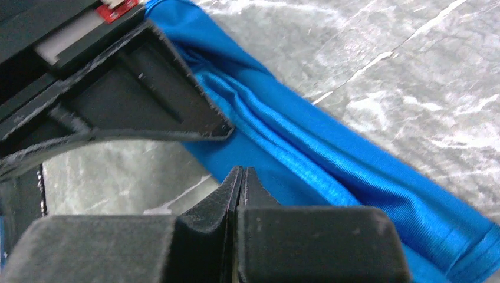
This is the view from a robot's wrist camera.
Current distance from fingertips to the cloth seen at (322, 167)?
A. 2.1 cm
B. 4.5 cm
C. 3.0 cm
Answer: B. 4.5 cm
